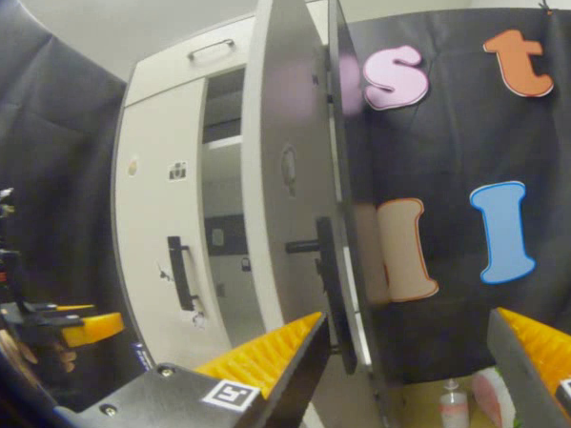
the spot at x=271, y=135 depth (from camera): 228 mm
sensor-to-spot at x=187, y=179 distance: 487 mm
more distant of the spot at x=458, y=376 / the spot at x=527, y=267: The spot at x=458, y=376
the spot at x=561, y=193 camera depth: 538 mm
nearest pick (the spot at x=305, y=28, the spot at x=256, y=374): The spot at x=256, y=374
